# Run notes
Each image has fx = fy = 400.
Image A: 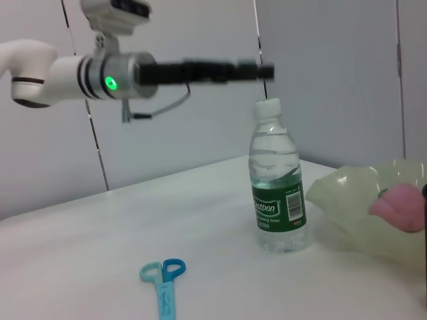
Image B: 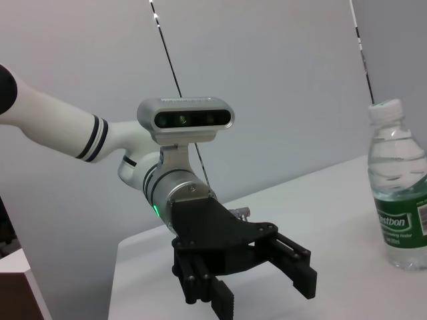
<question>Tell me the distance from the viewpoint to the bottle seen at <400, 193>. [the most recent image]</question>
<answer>Approximately 407 mm.</answer>
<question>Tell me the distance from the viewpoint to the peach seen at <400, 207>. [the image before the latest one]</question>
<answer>Approximately 464 mm.</answer>
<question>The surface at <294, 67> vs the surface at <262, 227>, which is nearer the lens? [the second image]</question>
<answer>The surface at <262, 227>.</answer>
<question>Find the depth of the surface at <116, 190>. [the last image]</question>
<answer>Approximately 854 mm.</answer>
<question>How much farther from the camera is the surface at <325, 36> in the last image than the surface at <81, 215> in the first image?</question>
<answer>138 mm.</answer>
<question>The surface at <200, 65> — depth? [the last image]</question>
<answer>Approximately 840 mm.</answer>
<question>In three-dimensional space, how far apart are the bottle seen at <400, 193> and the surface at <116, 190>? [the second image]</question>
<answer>Approximately 598 mm.</answer>
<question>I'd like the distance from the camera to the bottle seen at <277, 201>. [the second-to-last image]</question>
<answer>Approximately 456 mm.</answer>
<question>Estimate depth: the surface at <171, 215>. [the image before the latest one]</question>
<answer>Approximately 658 mm.</answer>
